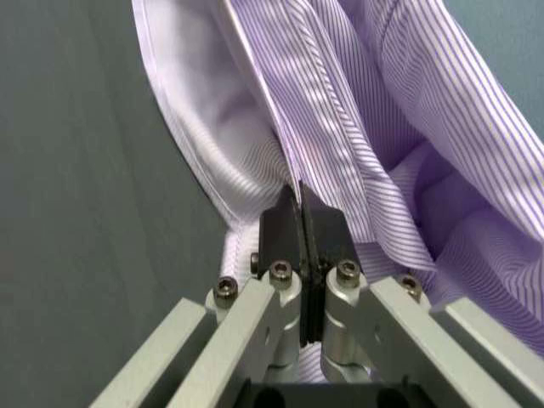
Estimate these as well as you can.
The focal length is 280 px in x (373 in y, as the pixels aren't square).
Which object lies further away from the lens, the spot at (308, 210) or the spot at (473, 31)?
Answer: It would be the spot at (473, 31).
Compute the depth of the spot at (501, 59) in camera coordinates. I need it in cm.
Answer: About 37.7 cm from the camera.
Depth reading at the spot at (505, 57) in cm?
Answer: 37.5 cm from the camera.
